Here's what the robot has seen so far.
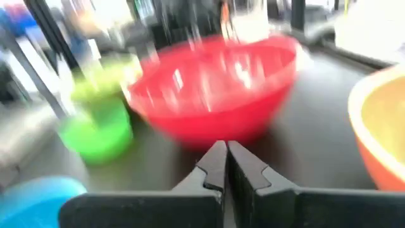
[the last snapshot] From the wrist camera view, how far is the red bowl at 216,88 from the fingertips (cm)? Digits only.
29.6
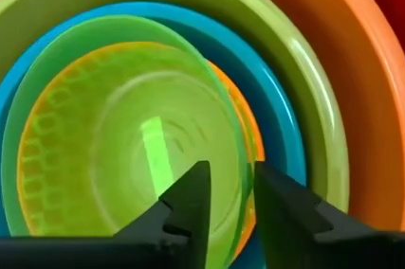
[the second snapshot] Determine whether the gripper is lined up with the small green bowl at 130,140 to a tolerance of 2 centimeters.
Nope.
